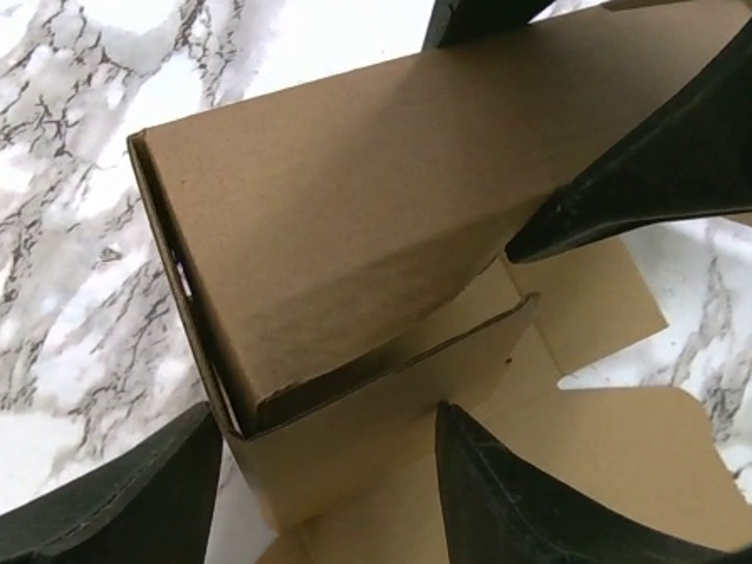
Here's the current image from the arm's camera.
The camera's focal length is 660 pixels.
Measured sideways from the fingers, the position of the box located at (334, 215) is 0.3 cm to the right.
For the fingertips to be even with the box located at (334, 215), the arm must advance 0.9 cm.
